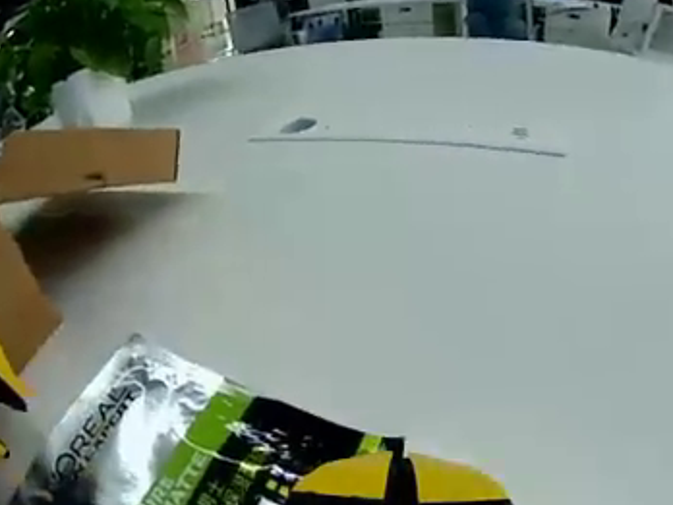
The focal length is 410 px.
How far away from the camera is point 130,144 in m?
0.25

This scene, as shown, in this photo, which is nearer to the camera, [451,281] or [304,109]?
[451,281]

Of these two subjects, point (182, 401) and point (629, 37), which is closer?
point (182, 401)

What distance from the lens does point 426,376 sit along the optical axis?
0.15 meters

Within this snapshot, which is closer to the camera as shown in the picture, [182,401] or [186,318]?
[182,401]

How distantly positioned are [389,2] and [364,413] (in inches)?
124.13

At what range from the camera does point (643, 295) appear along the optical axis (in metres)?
0.15

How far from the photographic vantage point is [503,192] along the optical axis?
0.791 feet

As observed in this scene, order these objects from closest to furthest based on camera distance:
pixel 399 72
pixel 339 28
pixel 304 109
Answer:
pixel 304 109 < pixel 399 72 < pixel 339 28

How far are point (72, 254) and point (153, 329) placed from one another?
0.16 m

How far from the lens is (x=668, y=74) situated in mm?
480

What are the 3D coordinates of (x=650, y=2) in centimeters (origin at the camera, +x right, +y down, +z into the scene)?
(165.4, -143.3, 143.2)

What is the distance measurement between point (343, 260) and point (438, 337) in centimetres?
7.2

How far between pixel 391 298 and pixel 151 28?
61.0cm

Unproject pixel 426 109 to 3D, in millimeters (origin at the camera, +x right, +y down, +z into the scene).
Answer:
(88, -147, 390)

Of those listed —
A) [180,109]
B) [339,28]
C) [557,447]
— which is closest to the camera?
[557,447]

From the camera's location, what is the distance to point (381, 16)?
271.3 cm

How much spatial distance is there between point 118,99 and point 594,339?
2.454 ft

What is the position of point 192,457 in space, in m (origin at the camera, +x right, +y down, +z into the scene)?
(-0.057, 0.075, 0.133)

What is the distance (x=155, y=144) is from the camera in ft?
0.90

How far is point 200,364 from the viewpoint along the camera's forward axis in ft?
0.57

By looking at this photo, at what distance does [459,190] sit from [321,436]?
0.18m

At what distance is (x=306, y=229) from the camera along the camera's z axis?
0.806ft
